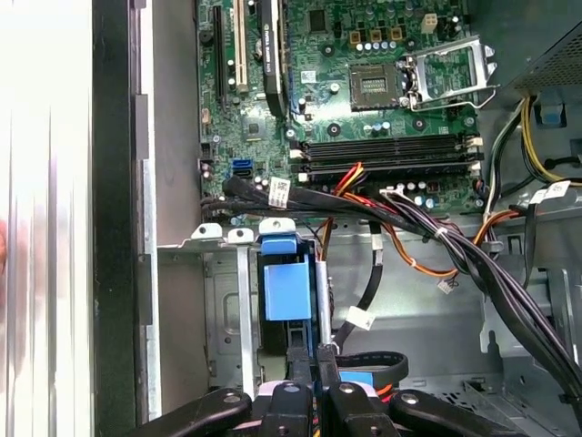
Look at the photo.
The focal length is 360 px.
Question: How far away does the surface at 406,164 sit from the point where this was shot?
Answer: ~29.4 centimetres.

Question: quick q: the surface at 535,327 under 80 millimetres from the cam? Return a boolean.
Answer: False

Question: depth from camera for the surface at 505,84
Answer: ~27.8 centimetres.

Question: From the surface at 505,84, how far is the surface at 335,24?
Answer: ~15.2 centimetres.

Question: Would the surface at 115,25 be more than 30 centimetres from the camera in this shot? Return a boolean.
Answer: False

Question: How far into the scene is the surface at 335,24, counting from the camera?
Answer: ~32.3 centimetres.

